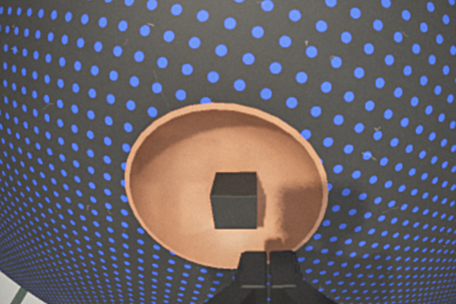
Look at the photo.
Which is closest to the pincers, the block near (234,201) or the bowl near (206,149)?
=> block
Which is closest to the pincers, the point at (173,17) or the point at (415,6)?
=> point at (173,17)
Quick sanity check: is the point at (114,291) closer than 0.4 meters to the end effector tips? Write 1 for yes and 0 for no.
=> 1
